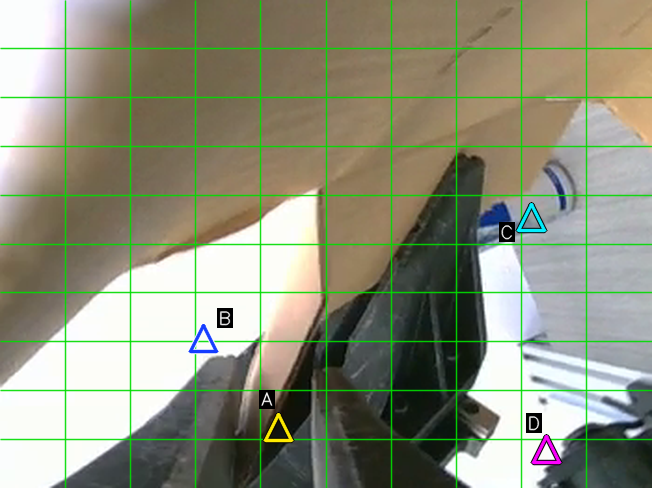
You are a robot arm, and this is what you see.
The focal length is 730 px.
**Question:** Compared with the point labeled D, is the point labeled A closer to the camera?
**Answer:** yes

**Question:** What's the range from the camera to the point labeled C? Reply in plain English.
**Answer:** In camera coordinates, the point labeled C has a depth of 644 millimeters.

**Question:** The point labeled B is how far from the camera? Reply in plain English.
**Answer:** The distance from the camera to the point labeled B is 790 millimeters.

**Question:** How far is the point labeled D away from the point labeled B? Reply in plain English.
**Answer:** Straight-line distance, the point labeled D to the point labeled B: 448 millimeters.

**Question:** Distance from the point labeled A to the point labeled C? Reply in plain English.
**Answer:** The actual distance between the point labeled C and the point labeled A is close to 475 millimeters.

